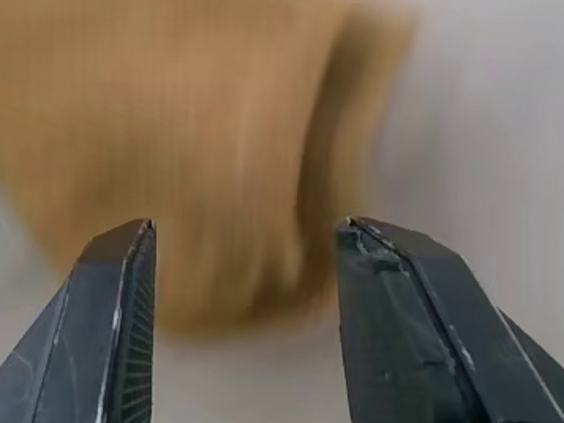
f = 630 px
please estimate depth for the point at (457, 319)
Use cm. The depth is 7.0 cm.
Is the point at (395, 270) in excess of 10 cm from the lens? no
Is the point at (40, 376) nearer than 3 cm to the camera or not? no
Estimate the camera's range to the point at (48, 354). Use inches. I'd say 2.5 in.
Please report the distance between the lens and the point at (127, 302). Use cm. 7.0 cm from the camera.
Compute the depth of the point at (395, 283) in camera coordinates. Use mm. The depth is 76 mm.
